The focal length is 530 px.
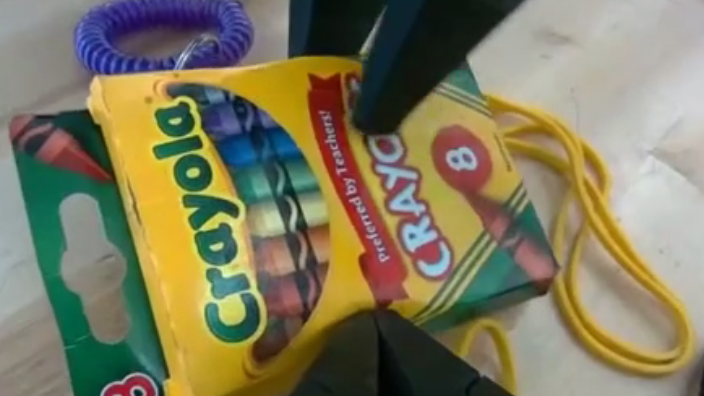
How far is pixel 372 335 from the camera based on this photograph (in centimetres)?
9.0

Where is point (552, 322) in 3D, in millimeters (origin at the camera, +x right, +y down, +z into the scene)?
(54, 34, 142)

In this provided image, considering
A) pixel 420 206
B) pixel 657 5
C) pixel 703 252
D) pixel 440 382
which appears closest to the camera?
pixel 440 382

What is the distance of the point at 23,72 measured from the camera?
0.163m

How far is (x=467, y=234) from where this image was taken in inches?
4.46

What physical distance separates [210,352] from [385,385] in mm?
30

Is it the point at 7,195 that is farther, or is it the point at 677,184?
the point at 677,184

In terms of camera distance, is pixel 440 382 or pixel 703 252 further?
pixel 703 252

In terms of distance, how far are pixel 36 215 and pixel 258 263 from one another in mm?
45

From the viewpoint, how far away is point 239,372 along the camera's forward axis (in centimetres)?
8.9

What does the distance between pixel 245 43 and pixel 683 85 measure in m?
0.177

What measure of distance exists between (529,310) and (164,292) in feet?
0.322

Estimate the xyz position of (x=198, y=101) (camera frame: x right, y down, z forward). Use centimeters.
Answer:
(-3.1, -1.9, 10.7)

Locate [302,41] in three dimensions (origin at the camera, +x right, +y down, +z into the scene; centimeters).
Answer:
(-1.2, -3.6, 12.4)

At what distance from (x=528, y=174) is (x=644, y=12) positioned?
13.5 cm

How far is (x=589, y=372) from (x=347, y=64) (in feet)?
0.324

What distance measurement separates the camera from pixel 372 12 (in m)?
0.123

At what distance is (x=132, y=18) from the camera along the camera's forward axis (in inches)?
6.66

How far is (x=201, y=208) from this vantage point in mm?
97

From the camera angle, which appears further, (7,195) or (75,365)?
(7,195)

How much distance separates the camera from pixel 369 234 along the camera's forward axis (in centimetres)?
10.5

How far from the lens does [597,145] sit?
0.190 meters

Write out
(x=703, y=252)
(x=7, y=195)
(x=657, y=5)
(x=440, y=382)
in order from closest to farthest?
(x=440, y=382) < (x=7, y=195) < (x=703, y=252) < (x=657, y=5)
